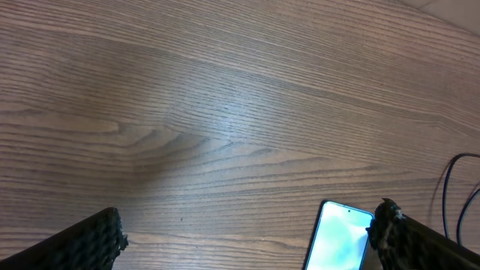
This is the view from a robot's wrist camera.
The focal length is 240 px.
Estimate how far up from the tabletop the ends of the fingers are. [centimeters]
20.7
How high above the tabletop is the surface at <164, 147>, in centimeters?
0.0
